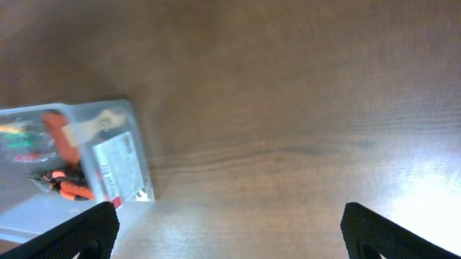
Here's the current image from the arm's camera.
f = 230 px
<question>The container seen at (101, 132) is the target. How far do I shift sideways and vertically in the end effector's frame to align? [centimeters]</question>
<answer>14.7 cm to the left / 4.5 cm down</answer>
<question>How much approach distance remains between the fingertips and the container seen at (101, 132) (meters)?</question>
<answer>Roughly 0.169 m</answer>
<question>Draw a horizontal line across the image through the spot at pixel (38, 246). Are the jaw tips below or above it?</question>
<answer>Above</answer>
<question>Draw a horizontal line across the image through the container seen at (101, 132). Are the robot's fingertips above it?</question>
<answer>No</answer>
